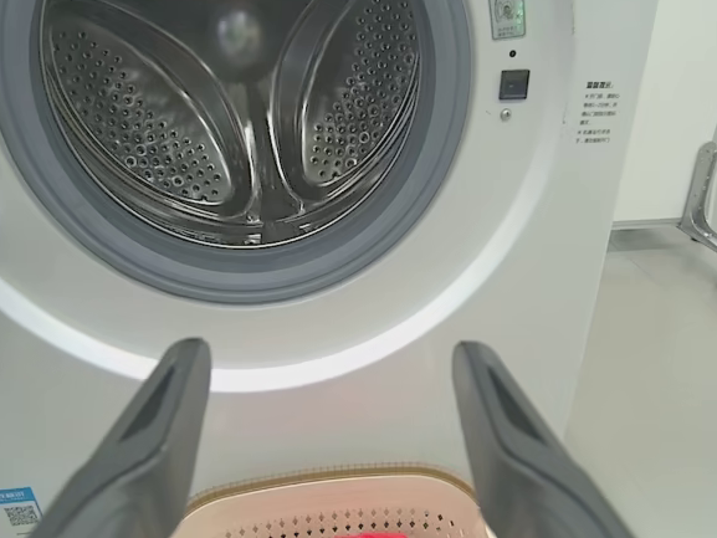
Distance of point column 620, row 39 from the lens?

About 430 millimeters from the camera.

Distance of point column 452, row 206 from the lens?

About 488 millimeters from the camera.

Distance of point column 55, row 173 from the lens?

About 423 millimeters from the camera.

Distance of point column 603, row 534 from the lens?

About 65 millimeters from the camera.

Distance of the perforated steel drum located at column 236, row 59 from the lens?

About 749 millimeters from the camera.

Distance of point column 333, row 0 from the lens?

About 720 millimeters from the camera.

